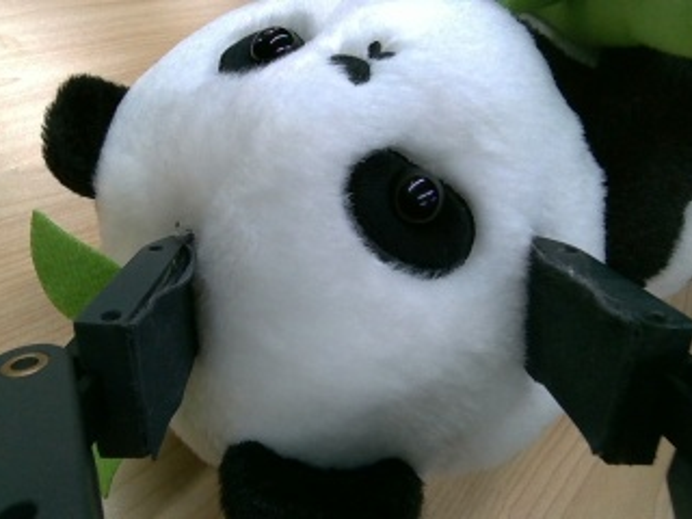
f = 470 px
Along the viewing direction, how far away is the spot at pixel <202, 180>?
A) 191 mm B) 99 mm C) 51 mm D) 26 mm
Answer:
B
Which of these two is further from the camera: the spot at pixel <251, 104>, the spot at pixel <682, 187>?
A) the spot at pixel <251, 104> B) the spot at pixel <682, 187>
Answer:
B
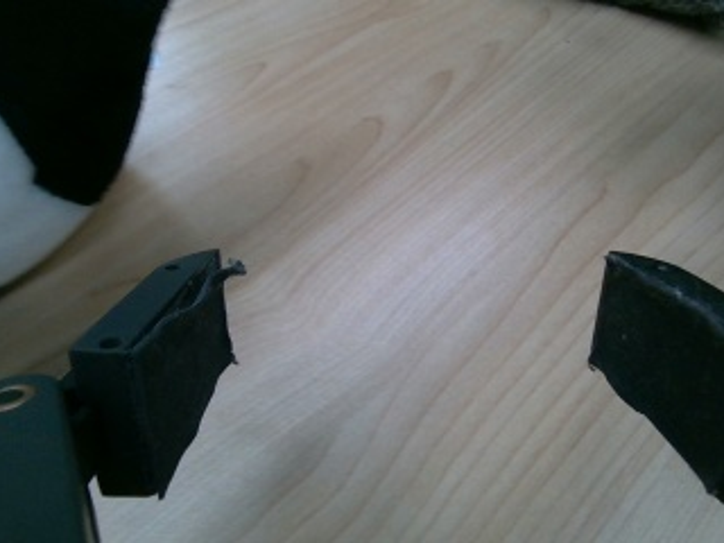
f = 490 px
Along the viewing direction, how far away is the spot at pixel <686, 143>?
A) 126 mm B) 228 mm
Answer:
B
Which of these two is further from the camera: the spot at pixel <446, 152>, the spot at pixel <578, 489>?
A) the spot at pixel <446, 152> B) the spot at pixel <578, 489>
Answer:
A
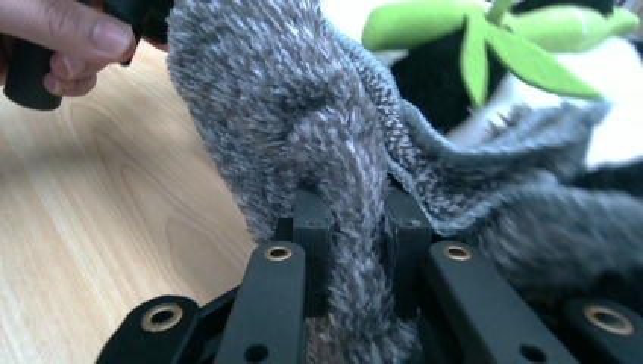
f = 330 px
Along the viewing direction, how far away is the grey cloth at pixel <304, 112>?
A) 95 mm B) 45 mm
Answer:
A
